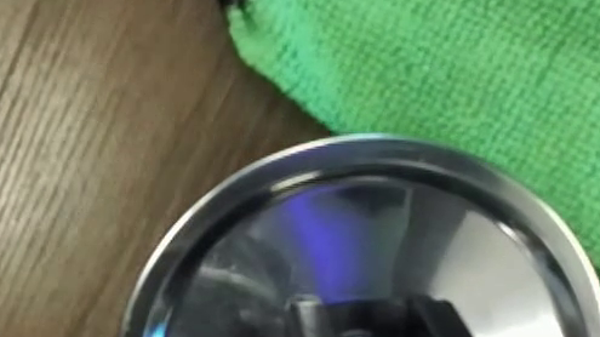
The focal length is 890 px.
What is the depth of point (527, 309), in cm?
17.3
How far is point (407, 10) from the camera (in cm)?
17.6
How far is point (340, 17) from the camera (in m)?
0.18
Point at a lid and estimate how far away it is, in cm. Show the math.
Pixel: (364, 216)
Edges: (147, 267), (598, 279)
Apparent span = sqrt((598 - 147)**2 + (279 - 267)**2) = 451 px
True span ~ 8.7 cm
Depth = focal length * true span / apparent span = 890 * 8.7 / 451 = 17.2 cm
